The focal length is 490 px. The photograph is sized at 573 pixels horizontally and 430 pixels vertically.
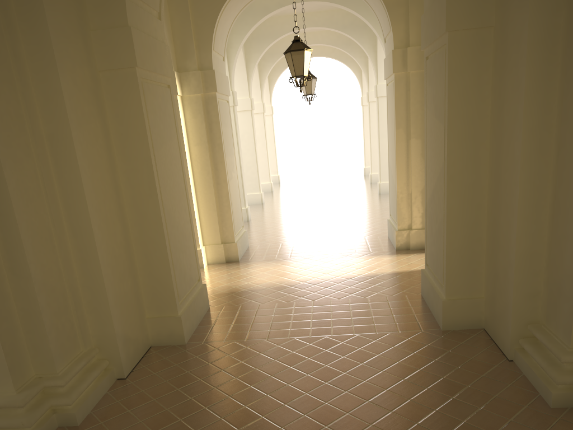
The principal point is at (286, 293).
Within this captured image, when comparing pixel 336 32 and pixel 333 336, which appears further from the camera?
pixel 336 32

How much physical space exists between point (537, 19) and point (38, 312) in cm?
552

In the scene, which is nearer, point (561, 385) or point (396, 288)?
point (561, 385)

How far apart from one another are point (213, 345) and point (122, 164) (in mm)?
2628

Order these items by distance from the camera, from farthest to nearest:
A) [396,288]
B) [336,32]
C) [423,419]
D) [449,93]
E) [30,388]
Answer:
[336,32] > [396,288] > [449,93] > [30,388] > [423,419]

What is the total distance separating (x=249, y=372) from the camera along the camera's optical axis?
5.87 meters

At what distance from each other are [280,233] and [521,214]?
9034 millimetres

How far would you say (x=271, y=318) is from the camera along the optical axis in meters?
7.49

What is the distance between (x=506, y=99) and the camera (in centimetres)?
513

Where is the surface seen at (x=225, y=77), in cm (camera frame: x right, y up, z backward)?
(-136, 483, -1097)

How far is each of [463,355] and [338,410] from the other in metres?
1.85

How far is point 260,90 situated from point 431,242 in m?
17.3

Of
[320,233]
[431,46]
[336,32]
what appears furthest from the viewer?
[336,32]

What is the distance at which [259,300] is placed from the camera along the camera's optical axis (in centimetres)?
835

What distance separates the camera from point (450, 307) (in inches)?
252

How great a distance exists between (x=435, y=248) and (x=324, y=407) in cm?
308

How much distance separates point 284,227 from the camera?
1455 cm

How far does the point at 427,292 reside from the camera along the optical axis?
24.1 feet

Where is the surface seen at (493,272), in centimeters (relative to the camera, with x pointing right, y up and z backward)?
(250, 24, -590)

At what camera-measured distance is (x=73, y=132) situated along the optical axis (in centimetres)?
514

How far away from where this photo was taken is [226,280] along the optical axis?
974 cm

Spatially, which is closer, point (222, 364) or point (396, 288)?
point (222, 364)

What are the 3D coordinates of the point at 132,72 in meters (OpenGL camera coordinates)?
(-1.83, 2.62, -5.81)
